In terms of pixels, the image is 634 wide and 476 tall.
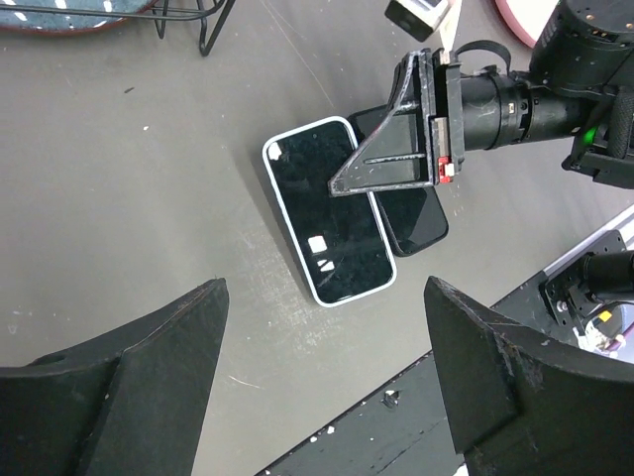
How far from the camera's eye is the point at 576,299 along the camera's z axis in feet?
1.593

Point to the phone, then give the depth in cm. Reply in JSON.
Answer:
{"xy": [416, 220], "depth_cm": 39.4}

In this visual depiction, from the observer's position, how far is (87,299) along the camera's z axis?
0.269m

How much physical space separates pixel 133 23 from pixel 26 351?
0.256 metres

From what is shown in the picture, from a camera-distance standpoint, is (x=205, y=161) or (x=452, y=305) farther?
(x=205, y=161)

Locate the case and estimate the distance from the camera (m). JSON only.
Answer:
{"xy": [327, 233], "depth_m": 0.325}

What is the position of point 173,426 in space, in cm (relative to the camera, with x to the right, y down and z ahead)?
(-3.8, 4.8, 9.8)

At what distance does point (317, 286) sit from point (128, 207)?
0.162 m

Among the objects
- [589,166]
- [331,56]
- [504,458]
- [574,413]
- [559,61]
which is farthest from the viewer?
[331,56]

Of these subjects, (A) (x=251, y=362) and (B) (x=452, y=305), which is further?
(A) (x=251, y=362)

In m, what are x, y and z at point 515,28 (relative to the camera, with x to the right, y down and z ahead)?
(0.259, -0.281, 0.511)

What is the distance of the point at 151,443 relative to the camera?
0.282 feet

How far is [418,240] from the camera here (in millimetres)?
391

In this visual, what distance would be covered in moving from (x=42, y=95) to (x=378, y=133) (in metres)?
0.246

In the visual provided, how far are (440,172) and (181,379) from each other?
0.245m

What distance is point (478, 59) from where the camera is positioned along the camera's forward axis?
48.7cm

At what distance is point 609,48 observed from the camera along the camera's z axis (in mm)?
230

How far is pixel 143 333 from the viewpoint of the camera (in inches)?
3.58

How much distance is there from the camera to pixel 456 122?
0.925 feet
